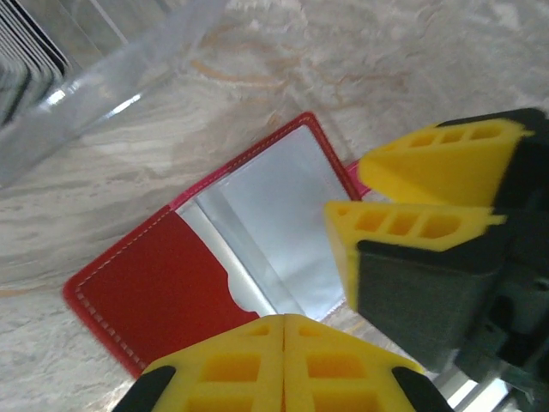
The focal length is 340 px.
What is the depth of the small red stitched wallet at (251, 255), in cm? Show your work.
Real size ≈ 15.3 cm
Opposite edges: (109, 350), (354, 187)
Apparent size = sqrt((354 - 109)^2 + (350 - 187)^2) = 294 px
Distance from the camera = focal length * real size / apparent size = 340 * 15.3 / 294 = 17.7 cm
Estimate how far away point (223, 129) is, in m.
0.172
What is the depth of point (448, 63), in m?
0.240
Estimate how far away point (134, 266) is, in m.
0.149
